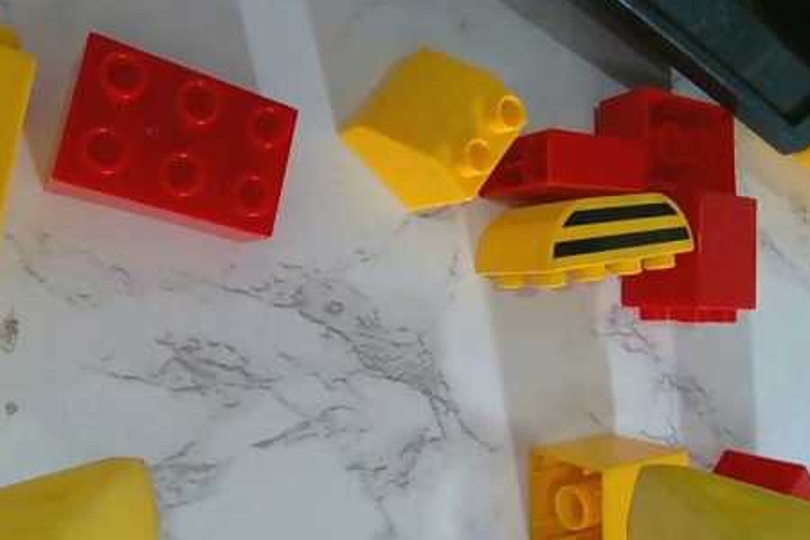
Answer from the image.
Input: Suppose the picture is drawn on a screen starting at its bottom row. Which shows up first, the yellow lego at <584, 501> or the red lego at <173, 135>?
Options: the red lego | the yellow lego
Output: the yellow lego
Input: If the red lego at <173, 135> were nudged slightly to the right in the image, would the gap between it and the yellow lego at <584, 501> in the photo shrink?
Options: no | yes
Output: yes
Input: After a quarter turn clockwise, is the red lego at <173, 135> below or above the yellow lego at <584, 501>?
Options: below | above
Output: above
